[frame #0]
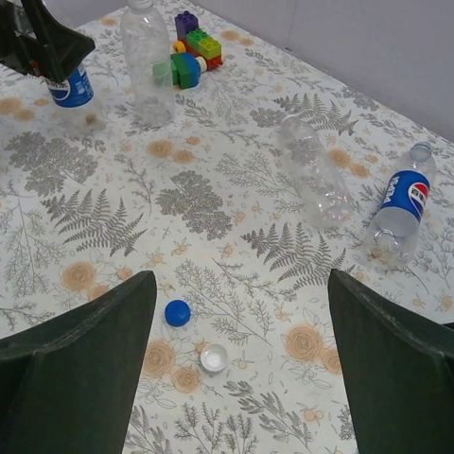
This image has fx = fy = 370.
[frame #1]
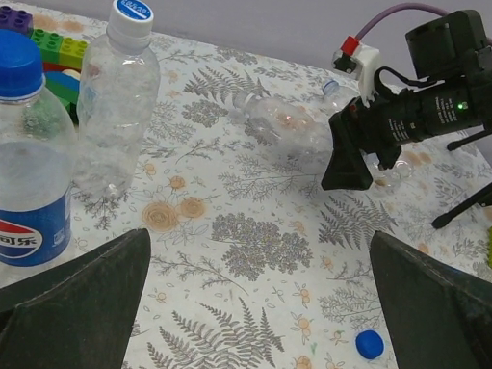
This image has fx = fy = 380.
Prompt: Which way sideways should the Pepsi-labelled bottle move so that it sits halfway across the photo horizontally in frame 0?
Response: Left.

